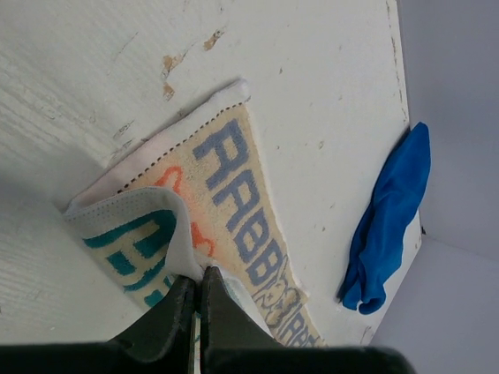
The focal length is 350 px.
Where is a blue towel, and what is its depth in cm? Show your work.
Location: (376, 249)
Edges: (361, 300), (418, 123)
Apparent span = √((418 − 361)² + (300 − 123)²) = 186 px
Actual span ≈ 26.0 cm
Depth = focal length × actual span ÷ apparent span = 350 × 26.0 ÷ 186 = 48.9 cm
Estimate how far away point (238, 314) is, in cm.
9.2
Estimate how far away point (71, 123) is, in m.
0.15
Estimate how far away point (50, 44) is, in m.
0.14
